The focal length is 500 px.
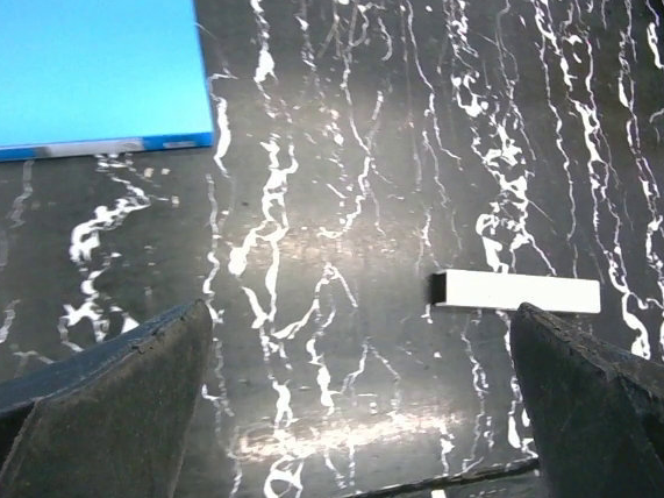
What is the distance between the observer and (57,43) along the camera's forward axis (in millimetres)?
367

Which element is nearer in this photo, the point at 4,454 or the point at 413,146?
the point at 4,454

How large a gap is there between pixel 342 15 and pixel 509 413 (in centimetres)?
37.5

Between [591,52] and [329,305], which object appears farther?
[591,52]

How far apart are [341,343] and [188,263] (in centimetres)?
13.1

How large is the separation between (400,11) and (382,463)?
391 millimetres

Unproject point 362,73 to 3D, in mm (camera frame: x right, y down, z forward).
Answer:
(27, -152, 436)

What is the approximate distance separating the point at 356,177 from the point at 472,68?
16.3 cm

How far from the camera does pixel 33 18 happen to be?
368 mm

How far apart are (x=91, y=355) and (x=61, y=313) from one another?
0.287 meters

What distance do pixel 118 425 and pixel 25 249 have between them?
0.311 metres

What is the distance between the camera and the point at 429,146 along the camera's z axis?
44.1 centimetres

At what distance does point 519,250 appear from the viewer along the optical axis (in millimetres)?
446

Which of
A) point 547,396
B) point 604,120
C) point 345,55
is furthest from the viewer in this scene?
point 604,120

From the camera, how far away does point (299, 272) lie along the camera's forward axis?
39.7cm

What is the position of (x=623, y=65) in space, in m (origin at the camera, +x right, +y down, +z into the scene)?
(0.310, -0.195, 0.510)

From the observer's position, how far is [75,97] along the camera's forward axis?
0.361 m

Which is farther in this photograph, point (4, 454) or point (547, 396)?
point (547, 396)

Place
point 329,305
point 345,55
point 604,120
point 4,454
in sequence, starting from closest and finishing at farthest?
1. point 4,454
2. point 329,305
3. point 345,55
4. point 604,120

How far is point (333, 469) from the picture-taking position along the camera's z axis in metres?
0.379

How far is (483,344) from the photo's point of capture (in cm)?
42.3

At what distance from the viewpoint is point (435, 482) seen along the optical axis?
0.396 m

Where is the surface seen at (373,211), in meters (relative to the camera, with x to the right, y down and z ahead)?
(0.036, -0.031, 0.419)
